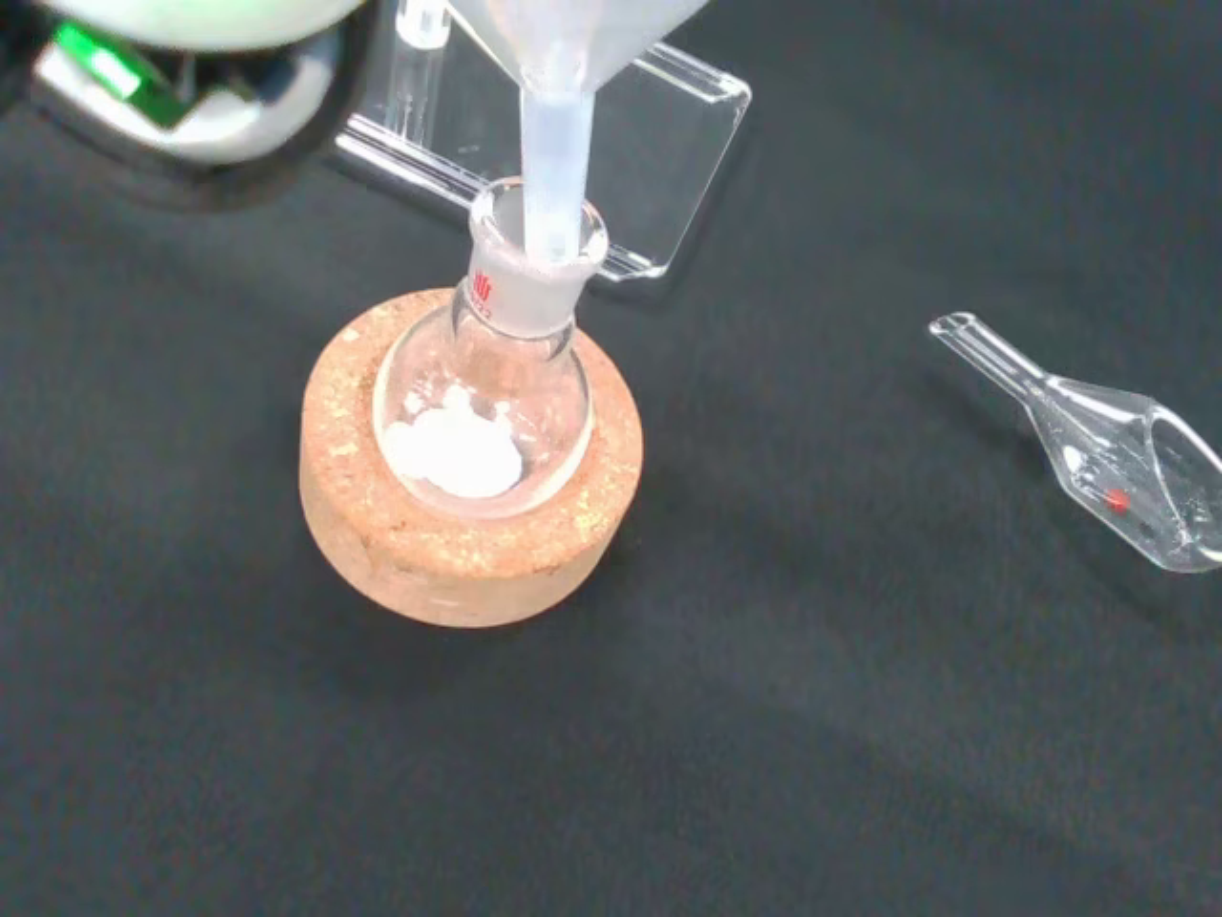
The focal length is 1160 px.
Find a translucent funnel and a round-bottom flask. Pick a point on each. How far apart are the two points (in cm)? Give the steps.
Translucent funnel: pixel (1127, 457), depth ≈ 34.4 cm
Round-bottom flask: pixel (482, 392), depth ≈ 24.4 cm
Offset in the image plane ≈ 17.8 cm
Depth offset = 34.4 - 24.4 = 10.0 cm
Straight-line distance = sqrt(offset in the image plane^2 + depth offset^2) = sqrt(17.8^2 + 10.0^2) = 20.4 cm
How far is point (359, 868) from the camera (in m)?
0.241
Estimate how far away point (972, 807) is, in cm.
28.5
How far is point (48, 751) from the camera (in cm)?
23.6
